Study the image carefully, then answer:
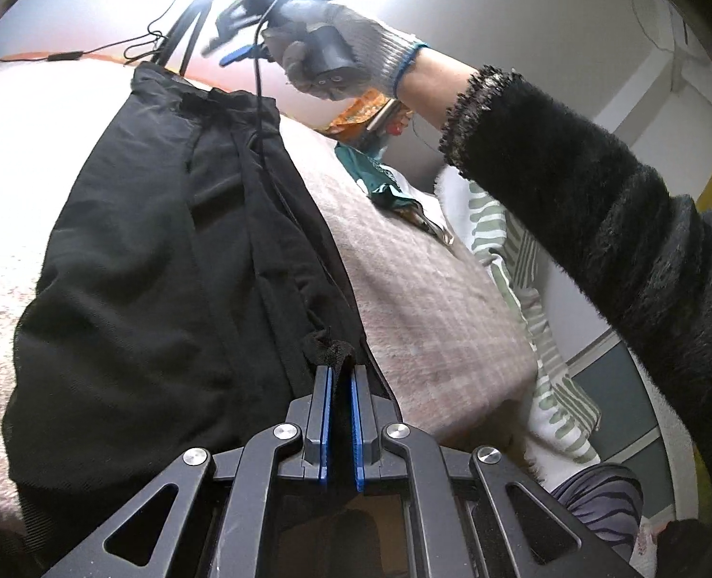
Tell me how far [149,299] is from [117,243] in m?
0.032

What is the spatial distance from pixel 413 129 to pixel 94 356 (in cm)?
80.3

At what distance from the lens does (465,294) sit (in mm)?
439

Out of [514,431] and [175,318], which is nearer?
[175,318]

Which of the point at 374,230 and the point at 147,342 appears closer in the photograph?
the point at 147,342

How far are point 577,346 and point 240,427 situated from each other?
1.590 metres

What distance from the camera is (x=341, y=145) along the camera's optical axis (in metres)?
0.511

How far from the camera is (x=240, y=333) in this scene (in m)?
0.126

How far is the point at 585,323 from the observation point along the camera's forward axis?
112.9 centimetres

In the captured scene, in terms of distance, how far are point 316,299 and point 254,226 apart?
66 millimetres

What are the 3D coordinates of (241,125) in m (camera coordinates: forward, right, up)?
(0.258, -0.119, 0.175)

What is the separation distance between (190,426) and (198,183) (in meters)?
0.156

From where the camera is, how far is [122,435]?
0.061 meters

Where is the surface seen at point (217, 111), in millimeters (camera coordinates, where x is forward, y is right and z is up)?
(244, -144, 190)

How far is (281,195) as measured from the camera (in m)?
0.218

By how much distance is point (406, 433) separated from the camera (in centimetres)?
7.6

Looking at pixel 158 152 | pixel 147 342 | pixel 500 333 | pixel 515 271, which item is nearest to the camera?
pixel 147 342

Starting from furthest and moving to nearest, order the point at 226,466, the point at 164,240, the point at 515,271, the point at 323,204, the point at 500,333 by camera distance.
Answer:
1. the point at 515,271
2. the point at 500,333
3. the point at 323,204
4. the point at 164,240
5. the point at 226,466

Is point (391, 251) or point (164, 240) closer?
point (164, 240)

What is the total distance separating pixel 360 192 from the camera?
16.64 inches

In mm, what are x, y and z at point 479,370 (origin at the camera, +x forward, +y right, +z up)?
(297, 139, -90)

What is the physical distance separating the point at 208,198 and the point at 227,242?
0.037m

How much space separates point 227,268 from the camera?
0.146m
